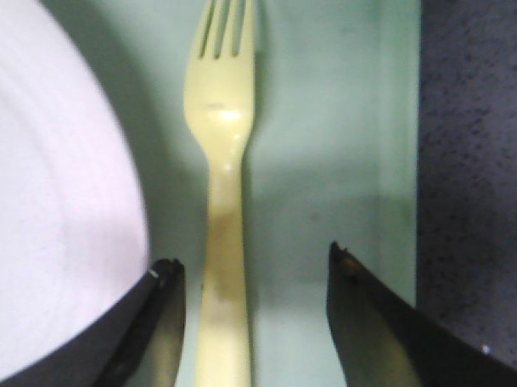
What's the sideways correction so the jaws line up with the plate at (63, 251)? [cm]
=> left 7.2 cm
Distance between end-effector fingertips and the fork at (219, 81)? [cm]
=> 7.1 cm
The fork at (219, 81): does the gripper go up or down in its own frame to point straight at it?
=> up
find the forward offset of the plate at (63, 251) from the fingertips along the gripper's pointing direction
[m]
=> 0.040 m
